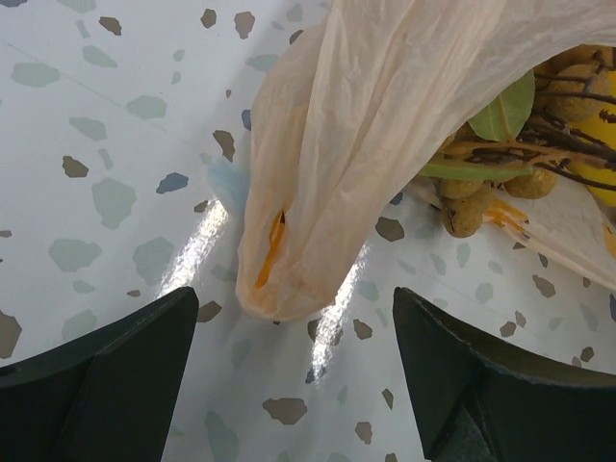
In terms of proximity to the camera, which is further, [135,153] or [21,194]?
[135,153]

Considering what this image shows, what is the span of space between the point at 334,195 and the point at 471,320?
150mm

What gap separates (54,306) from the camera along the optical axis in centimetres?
15.3

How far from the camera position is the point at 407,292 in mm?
137

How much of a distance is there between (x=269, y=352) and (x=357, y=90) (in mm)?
124

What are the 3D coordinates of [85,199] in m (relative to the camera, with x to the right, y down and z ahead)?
(-0.103, -0.016, 0.168)

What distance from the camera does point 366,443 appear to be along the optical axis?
0.182 m

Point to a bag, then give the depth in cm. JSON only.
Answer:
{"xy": [385, 107], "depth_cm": 10.6}

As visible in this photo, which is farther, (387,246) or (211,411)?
(387,246)

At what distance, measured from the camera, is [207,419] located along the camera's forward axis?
161 millimetres

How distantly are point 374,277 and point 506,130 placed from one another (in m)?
0.099

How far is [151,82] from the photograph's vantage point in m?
0.193

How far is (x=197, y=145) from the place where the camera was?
193mm

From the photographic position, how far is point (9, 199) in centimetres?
15.8

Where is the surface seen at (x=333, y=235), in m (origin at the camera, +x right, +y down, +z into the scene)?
(0.006, 0.000, 0.119)

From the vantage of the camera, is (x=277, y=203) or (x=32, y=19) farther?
(x=32, y=19)

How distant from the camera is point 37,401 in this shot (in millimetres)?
62

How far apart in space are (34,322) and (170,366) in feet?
0.237
